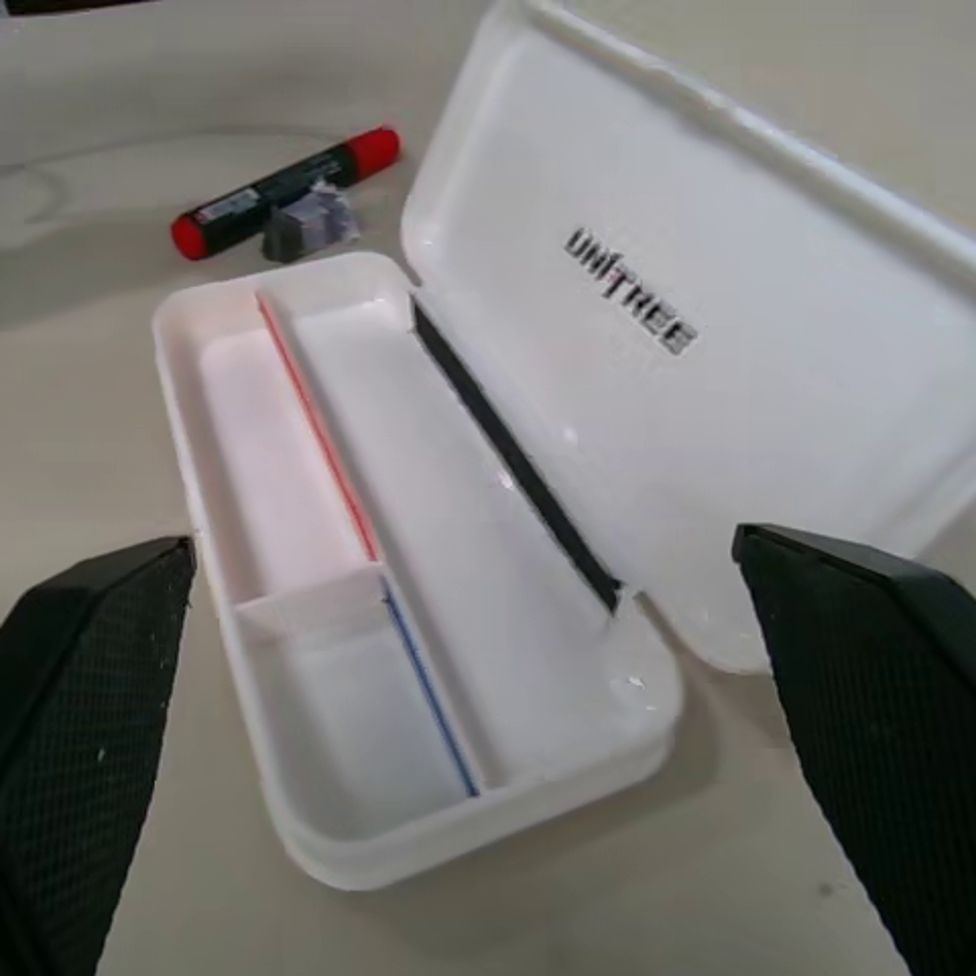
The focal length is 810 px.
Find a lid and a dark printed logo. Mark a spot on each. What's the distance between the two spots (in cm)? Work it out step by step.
Lid: pixel (720, 334), depth ≈ 16.9 cm
Dark printed logo: pixel (625, 289), depth ≈ 19.4 cm
Gap in the image plane ≈ 2.0 cm
Depth gap = 19.4 − 16.9 = 2.5 cm
Distance = √(gap in the image plane² + depth gap²) = √(2.0² + 2.5²) = 3.2 cm
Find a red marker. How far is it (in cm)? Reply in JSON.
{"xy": [218, 224], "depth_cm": 31.3}
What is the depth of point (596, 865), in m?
0.15
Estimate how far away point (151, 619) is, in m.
0.09
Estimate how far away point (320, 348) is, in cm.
26.6
